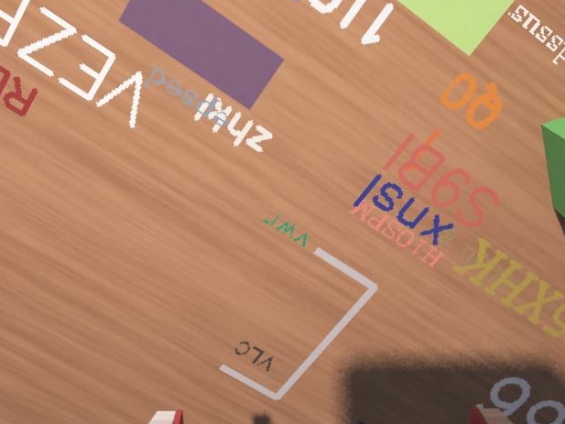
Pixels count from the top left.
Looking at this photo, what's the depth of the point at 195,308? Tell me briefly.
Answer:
Estimated at 20.9 cm.
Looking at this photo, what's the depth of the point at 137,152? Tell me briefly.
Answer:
Estimated at 18.6 cm.
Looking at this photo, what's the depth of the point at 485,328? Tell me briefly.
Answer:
Estimated at 21.4 cm.
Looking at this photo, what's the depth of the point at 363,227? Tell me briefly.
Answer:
Estimated at 19.8 cm.
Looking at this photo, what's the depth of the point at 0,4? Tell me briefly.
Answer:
Estimated at 16.8 cm.
